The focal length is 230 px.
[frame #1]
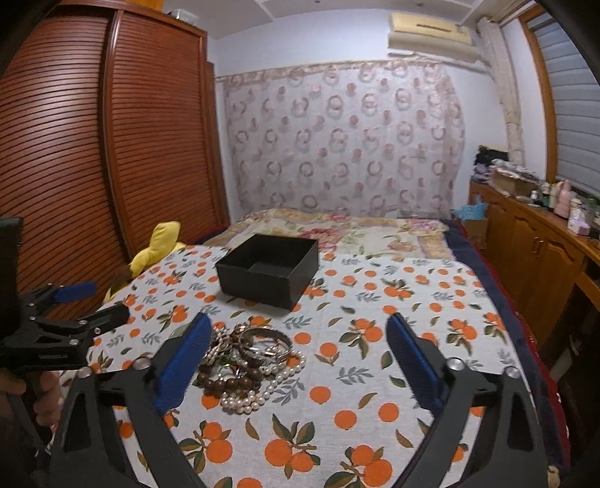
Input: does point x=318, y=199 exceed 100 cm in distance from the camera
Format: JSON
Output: {"answer": true}
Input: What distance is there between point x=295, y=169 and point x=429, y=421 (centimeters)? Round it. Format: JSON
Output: {"answer_cm": 223}
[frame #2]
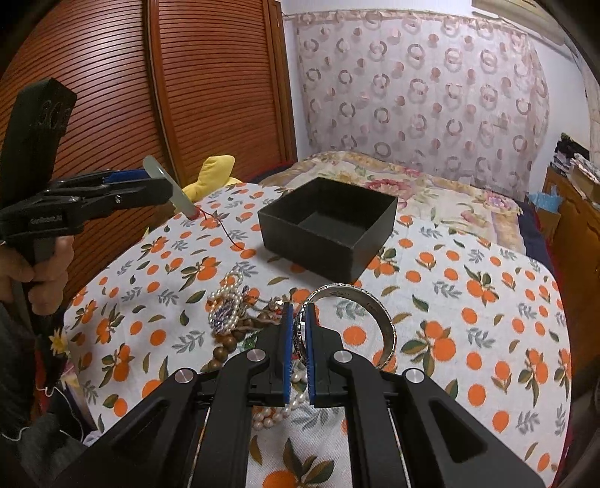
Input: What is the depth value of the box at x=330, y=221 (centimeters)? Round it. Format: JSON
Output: {"answer_cm": 34}
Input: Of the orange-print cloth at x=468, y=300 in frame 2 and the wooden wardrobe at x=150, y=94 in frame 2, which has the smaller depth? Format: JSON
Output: {"answer": "orange-print cloth"}
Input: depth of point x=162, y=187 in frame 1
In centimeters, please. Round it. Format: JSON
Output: {"answer_cm": 96}
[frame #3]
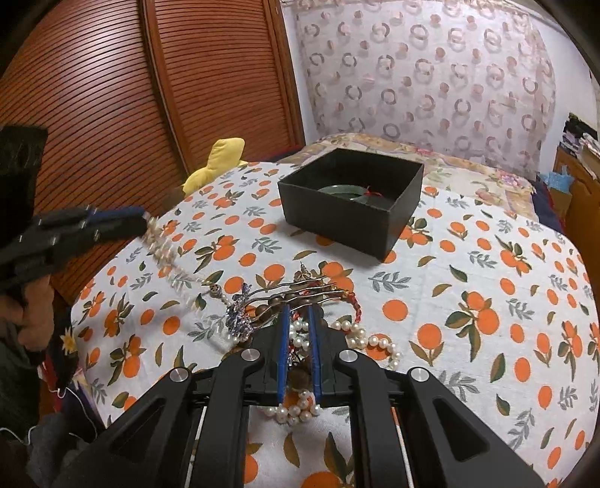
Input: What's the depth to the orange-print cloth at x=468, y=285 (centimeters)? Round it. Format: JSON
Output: {"answer_cm": 17}
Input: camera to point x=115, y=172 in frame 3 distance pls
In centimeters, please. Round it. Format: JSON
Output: {"answer_cm": 58}
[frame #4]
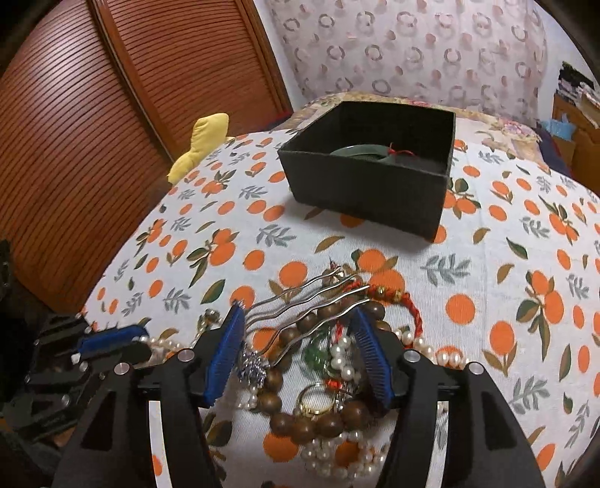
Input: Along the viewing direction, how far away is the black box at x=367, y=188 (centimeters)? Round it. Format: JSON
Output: {"answer_cm": 15}
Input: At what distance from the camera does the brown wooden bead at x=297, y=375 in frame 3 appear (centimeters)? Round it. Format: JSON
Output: {"answer_cm": 14}
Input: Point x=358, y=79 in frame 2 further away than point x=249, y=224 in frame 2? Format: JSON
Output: {"answer": true}
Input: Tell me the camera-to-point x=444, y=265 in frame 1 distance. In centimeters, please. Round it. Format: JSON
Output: {"answer_cm": 39}
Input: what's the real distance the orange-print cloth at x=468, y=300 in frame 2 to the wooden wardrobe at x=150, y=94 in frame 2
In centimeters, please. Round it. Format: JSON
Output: {"answer_cm": 106}
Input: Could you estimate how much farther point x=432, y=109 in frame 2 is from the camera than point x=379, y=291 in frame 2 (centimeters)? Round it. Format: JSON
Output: {"answer_cm": 115}
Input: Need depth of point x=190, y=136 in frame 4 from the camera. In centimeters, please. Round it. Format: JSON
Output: {"answer_cm": 73}
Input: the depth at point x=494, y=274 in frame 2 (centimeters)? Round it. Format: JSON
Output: {"answer_cm": 22}
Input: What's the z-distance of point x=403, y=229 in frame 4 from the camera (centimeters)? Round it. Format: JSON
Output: {"answer_cm": 16}
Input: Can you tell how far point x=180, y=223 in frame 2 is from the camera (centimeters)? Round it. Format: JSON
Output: {"answer_cm": 39}
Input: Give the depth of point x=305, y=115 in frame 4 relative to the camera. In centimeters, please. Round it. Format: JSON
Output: {"answer_cm": 100}
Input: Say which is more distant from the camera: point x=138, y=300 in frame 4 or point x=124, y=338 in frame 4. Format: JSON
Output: {"answer": "point x=138, y=300 in frame 4"}
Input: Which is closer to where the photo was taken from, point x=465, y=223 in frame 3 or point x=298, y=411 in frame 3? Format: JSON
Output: {"answer": "point x=298, y=411 in frame 3"}
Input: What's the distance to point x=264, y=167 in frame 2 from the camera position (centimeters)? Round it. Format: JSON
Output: {"answer_cm": 124}
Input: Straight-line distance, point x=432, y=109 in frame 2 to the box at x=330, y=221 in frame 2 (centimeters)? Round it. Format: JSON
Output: {"answer_cm": 187}
